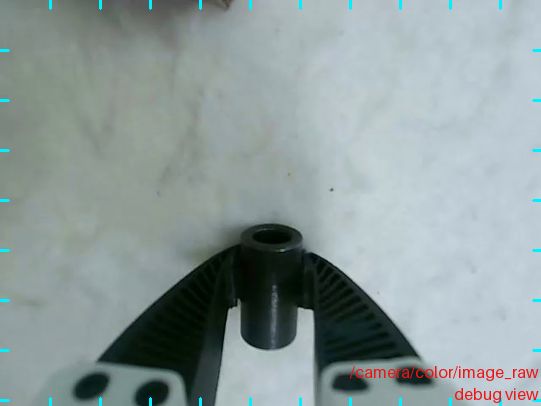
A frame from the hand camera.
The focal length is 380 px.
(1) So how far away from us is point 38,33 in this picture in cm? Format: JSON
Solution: {"value_cm": 10.0}
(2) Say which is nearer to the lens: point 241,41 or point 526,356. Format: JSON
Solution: {"value": "point 241,41"}
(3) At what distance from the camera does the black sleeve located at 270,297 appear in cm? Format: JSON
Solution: {"value_cm": 11.0}
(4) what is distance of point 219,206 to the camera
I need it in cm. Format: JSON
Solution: {"value_cm": 11.6}
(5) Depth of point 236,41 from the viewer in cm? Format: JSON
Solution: {"value_cm": 10.1}
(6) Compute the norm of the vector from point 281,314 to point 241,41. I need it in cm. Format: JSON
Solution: {"value_cm": 7.7}
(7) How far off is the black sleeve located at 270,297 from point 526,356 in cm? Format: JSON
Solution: {"value_cm": 9.8}
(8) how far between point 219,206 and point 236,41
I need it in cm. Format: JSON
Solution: {"value_cm": 4.6}
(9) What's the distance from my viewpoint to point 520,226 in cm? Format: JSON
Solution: {"value_cm": 11.9}
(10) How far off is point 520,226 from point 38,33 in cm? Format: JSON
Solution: {"value_cm": 14.9}
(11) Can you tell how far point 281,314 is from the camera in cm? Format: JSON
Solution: {"value_cm": 11.3}
